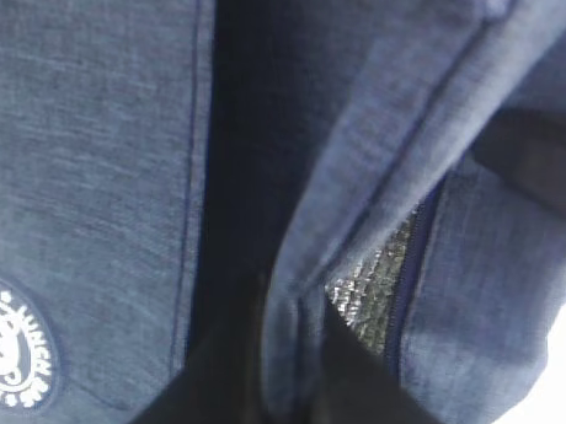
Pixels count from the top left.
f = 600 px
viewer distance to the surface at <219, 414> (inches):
2.9
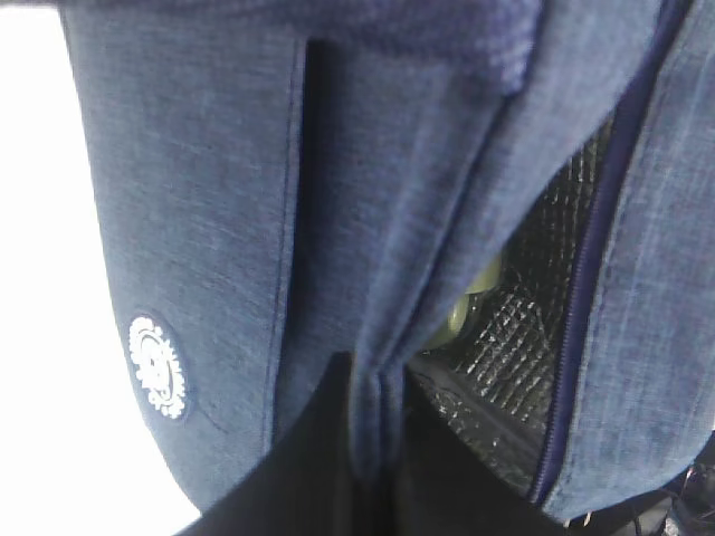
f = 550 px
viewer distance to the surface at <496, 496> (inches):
2.7
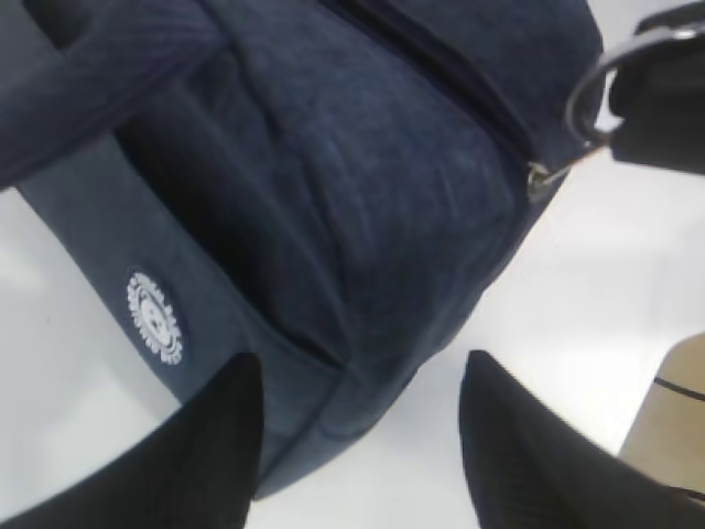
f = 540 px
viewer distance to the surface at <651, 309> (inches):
13.6
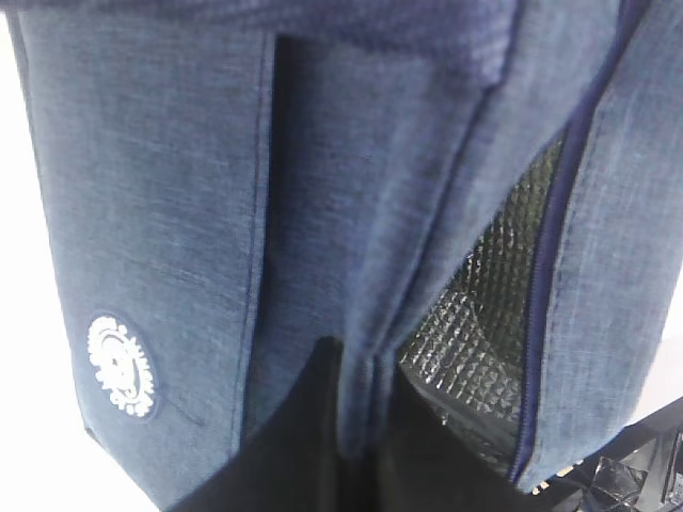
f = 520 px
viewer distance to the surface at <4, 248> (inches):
9.6
